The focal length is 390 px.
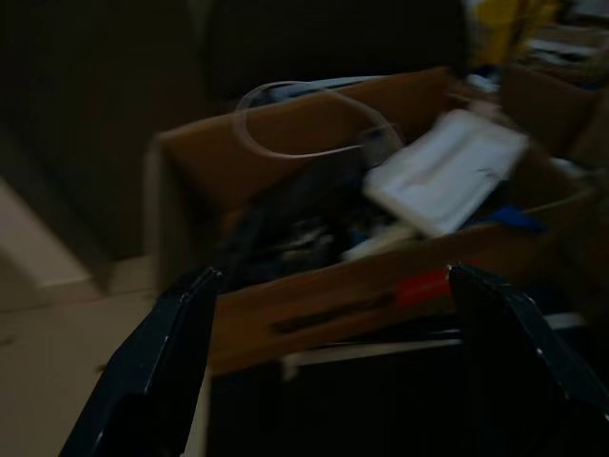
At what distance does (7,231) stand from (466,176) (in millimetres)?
1012

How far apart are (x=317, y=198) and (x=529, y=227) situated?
24.1cm

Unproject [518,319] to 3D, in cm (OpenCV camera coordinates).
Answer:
(4.2, 1.8, 7.7)

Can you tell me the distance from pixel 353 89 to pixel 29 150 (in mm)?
792

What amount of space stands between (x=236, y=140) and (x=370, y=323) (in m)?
0.32

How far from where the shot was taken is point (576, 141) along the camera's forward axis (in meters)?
1.00

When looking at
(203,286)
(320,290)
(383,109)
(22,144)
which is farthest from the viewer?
(22,144)

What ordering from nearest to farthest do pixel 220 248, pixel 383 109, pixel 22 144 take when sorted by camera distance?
pixel 220 248, pixel 383 109, pixel 22 144

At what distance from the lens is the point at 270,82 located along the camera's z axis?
0.60 m

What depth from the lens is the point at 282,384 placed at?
0.86 metres

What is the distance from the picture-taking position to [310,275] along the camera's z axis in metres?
0.36

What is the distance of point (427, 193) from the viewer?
408mm

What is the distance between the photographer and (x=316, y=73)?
0.60 meters

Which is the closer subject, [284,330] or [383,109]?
[284,330]

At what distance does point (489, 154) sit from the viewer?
0.44 m

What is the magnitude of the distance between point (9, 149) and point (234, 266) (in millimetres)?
729

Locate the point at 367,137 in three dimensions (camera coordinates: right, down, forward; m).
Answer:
(0.075, -0.112, 0.487)

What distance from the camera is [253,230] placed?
0.51 meters

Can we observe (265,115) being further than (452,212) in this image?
Yes

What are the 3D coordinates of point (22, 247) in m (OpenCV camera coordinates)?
(-0.705, 0.049, 0.952)

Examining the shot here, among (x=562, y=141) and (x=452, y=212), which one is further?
(x=562, y=141)

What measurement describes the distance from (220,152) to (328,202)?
19.7 cm

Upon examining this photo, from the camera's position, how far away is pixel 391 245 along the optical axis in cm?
42.4
